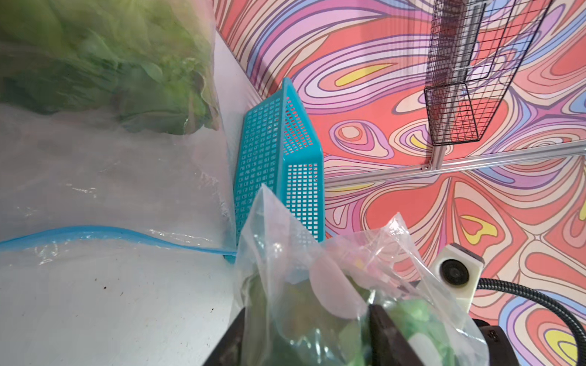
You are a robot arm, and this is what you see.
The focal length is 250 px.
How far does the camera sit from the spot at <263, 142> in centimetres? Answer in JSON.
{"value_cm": 43.4}
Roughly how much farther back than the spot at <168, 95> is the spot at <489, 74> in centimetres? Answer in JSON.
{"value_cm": 31.0}
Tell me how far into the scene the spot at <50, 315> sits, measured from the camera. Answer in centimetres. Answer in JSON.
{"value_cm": 20.1}
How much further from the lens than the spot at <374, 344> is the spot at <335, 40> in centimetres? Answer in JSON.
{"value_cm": 42.4}
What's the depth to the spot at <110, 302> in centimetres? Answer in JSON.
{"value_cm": 24.0}
